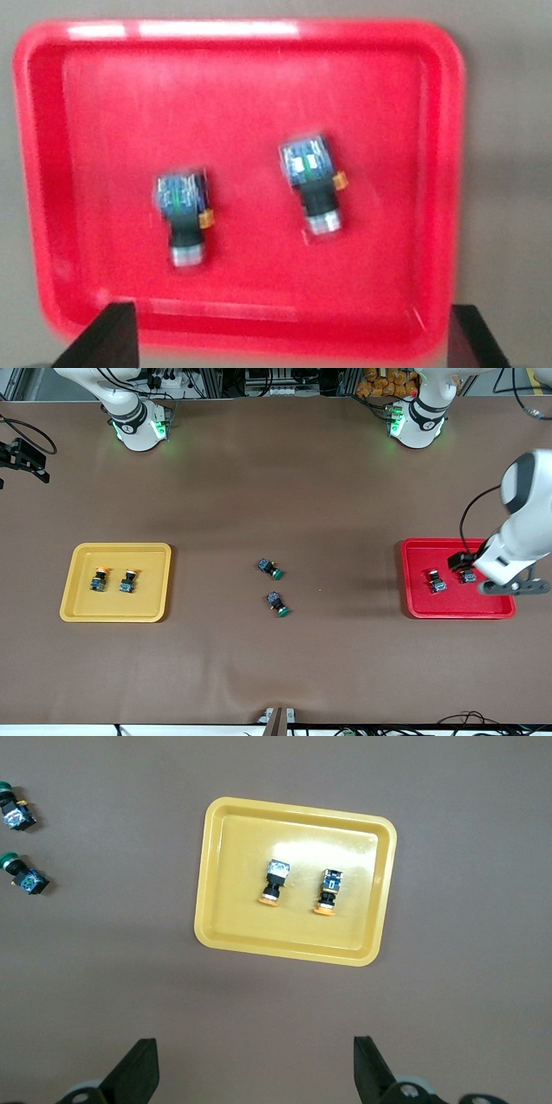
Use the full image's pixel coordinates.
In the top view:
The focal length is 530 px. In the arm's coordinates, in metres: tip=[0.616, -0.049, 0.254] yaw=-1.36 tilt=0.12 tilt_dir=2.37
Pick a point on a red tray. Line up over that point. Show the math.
Red tray: at (241, 47)
Spot straight below the gripper: (345, 165)
Offset right in the image ~ -0.077 m
Offset up in the image ~ 0.093 m
Image right, in the arm's axes = (cos(yaw), sin(yaw)) = (cos(-1.36), sin(-1.36)) = (0.209, -0.978)
Image up, in the arm's axes = (-sin(yaw), cos(yaw)) = (0.978, 0.209)
Move = offset right * image right + offset up * image up = -0.077 * (0.209, -0.978) + 0.093 * (0.978, 0.209) = (0.075, 0.095) m
Target = tip + move = (0.616, -0.049) + (0.075, 0.095) = (0.691, 0.046) m
Distance to move = sqrt(0.075**2 + 0.095**2) = 0.121 m
Already lined up (within 0.02 m)? 0.121 >= 0.02, so no
